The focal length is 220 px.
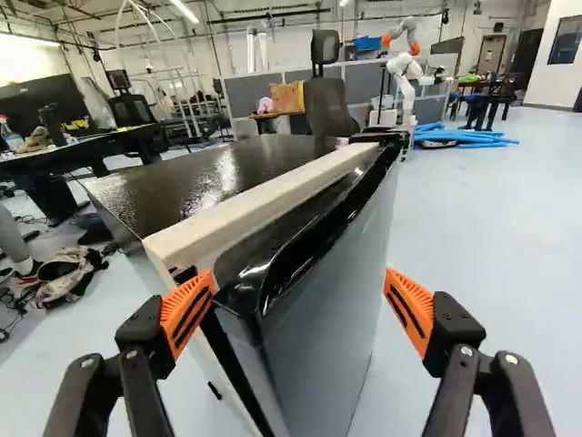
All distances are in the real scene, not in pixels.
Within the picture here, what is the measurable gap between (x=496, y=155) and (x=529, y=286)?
8.148 ft

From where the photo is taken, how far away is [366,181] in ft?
1.061

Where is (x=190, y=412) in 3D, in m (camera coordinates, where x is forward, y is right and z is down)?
(0.736, -0.380, 0.635)

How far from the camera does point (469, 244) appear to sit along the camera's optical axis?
53.70 inches

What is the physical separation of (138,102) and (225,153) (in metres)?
2.307

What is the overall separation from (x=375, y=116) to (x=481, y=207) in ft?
5.650

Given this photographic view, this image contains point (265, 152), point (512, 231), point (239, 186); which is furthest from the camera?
point (512, 231)

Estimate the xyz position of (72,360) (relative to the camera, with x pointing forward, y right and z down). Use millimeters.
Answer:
(929, -1021, 585)

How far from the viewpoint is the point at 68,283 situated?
1.231 metres

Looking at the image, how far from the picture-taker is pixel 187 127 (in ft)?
16.513

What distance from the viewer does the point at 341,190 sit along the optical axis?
0.976 feet

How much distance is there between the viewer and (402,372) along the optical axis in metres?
0.788

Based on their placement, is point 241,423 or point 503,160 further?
point 503,160

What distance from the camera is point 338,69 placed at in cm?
311.0

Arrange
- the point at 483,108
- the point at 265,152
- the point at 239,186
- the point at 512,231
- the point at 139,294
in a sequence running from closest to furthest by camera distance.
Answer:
the point at 239,186 < the point at 265,152 < the point at 139,294 < the point at 512,231 < the point at 483,108

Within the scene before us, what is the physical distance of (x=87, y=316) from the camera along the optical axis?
44.70 inches

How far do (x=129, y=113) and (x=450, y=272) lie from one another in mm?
2850

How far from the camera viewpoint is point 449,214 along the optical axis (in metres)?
1.677

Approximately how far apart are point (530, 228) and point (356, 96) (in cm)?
284.1

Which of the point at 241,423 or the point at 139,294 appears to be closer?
the point at 241,423

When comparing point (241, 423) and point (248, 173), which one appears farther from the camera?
point (241, 423)

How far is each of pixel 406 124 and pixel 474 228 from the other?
1.872 meters

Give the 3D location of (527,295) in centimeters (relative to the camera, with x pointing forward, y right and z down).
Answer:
(101.2, 109.2, 31.8)
